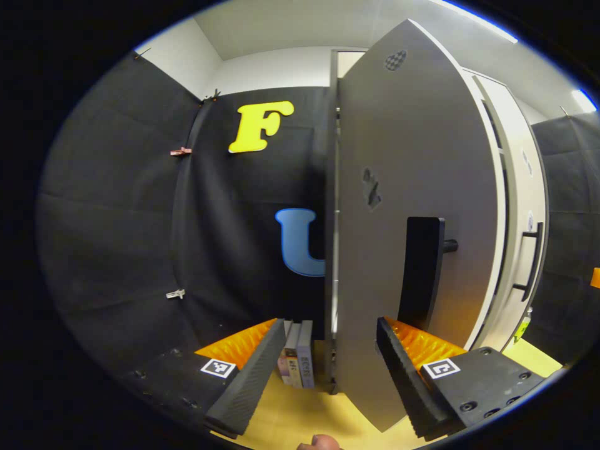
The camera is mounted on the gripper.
**I'd like the distance from the camera to point (x=294, y=161). In millimeters, please.**
around 852 mm

**Tell me if point (x=253, y=247) is beyond 2000 mm from the camera. Yes or no?**
no

**distance from camera to point (x=233, y=117)? In millimeters, please.**
around 843 mm

**Say the depth of point (x=212, y=307). In millimeters, please.**
around 842 mm

**What distance separates point (x=244, y=109) from point (x=253, y=247)? In millimeters, please.**
around 787 mm

**how far away is point (x=250, y=260) from the camera in this shot
In millimeters, please.**
around 872 mm

**Can you tell how far point (x=244, y=109) is from the camera? In millimeters, please.**
around 842 mm

**distance camera point (x=236, y=212)
In millimeters, please.**
around 860 mm

